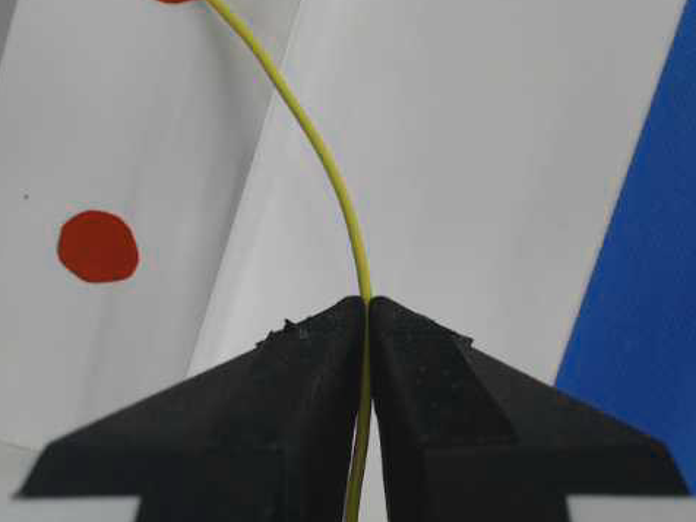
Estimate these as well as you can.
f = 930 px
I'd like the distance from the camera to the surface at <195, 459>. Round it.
Its depth is about 7 centimeters.
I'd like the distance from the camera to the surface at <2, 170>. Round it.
Its depth is about 19 centimeters.
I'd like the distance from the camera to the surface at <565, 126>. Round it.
Its depth is about 23 centimeters.
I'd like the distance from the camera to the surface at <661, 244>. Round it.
Its depth is about 24 centimeters.
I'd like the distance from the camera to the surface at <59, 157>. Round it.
Its depth is about 19 centimeters.
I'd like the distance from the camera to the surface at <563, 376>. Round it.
Its depth is about 24 centimeters.
